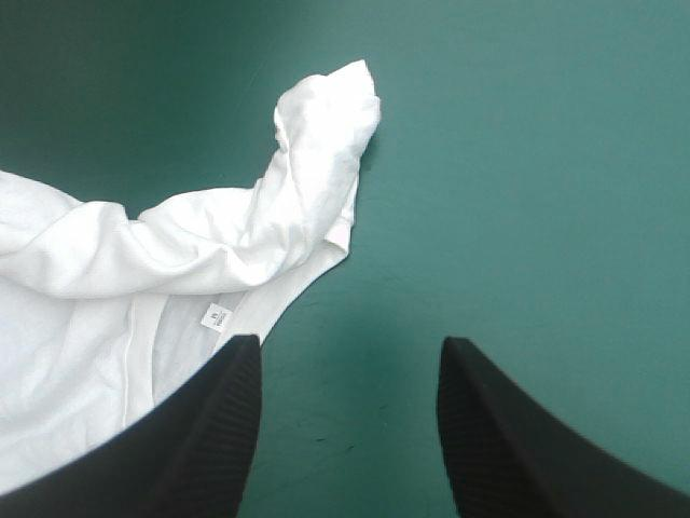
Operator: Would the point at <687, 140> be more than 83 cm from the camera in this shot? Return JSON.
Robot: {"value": false}
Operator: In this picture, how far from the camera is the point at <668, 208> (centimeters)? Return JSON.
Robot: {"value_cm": 34.6}
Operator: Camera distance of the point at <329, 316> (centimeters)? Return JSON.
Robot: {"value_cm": 34.5}
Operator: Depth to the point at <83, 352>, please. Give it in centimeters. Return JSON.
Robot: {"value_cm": 34.5}
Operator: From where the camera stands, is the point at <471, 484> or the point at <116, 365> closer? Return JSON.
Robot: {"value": "point at <471, 484>"}
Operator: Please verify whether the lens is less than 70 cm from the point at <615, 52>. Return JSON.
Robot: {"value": true}
